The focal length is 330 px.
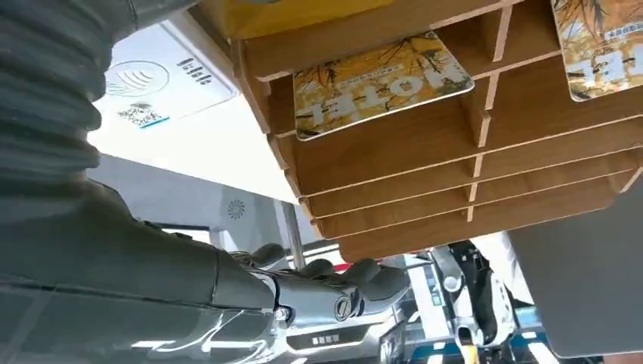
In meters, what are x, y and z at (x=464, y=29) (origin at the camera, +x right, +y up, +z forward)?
(0.063, 0.068, 0.144)

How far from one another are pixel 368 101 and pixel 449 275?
73.13 inches

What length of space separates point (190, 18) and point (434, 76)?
0.396 feet

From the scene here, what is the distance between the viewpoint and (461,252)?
6.125 feet

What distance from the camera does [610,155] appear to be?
20.9 centimetres

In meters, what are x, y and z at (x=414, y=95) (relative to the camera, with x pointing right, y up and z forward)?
(0.028, 0.027, 0.101)

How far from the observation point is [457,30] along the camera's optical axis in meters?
0.145

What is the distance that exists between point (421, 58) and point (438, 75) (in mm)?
12

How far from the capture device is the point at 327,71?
124 mm

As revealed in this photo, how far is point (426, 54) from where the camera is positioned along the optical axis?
0.368 ft

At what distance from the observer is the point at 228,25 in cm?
12.9

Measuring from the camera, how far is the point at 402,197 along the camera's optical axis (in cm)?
20.7

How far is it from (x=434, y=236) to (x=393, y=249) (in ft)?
0.105

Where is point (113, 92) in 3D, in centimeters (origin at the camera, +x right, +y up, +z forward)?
(-11.6, 5.1, 18.1)

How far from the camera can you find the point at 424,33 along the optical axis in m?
0.121

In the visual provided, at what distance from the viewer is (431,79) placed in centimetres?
10.3
